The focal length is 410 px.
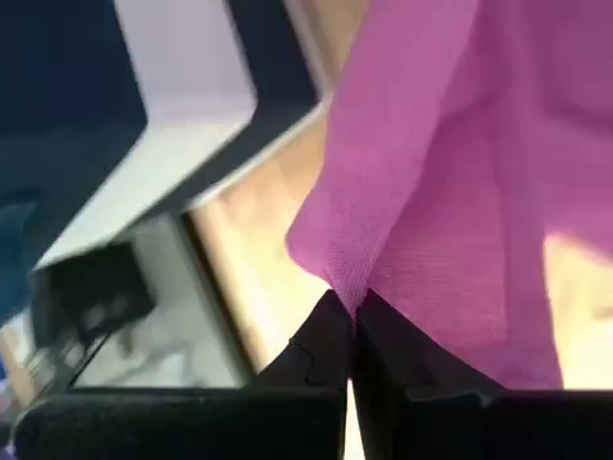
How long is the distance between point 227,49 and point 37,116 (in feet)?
0.319

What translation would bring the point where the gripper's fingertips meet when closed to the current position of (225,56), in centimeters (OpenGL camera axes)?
(-5.0, 10.1, -8.5)

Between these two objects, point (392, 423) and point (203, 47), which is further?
point (203, 47)

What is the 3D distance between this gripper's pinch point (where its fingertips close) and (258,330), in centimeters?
32.4

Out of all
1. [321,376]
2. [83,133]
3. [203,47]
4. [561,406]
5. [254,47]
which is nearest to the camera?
[561,406]

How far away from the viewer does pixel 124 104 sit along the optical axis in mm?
148

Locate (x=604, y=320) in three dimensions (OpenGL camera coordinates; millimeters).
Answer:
(160, -48, -217)

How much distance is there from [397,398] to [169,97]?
14.5cm

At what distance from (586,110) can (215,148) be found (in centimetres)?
18.7

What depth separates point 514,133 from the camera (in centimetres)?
19.7

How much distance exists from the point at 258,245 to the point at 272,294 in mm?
47

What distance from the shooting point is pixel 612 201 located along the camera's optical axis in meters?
0.191

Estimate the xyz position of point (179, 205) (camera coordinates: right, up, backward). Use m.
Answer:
(-0.113, 0.022, -0.370)

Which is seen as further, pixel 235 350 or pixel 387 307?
pixel 235 350

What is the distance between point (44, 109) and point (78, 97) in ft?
0.040

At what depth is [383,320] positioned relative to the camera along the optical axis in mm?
84

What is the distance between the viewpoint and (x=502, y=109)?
0.197 metres

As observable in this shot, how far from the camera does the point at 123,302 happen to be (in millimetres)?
2349

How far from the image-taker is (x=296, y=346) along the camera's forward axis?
72 mm

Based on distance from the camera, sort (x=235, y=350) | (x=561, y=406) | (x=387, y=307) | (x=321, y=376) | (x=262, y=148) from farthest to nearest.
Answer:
1. (x=235, y=350)
2. (x=262, y=148)
3. (x=387, y=307)
4. (x=321, y=376)
5. (x=561, y=406)

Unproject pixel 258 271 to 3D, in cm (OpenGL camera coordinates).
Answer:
(-4.5, -3.9, -39.2)

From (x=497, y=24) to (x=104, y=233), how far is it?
0.297 meters

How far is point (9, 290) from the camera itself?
18.7 cm

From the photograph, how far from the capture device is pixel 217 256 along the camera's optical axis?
0.427m

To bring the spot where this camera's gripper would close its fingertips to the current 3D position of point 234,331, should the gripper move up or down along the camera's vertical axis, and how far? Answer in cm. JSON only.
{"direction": "down", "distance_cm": 8.8}

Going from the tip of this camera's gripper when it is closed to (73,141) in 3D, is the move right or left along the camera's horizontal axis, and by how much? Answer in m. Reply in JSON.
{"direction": "left", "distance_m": 0.090}

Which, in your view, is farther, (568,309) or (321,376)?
(568,309)
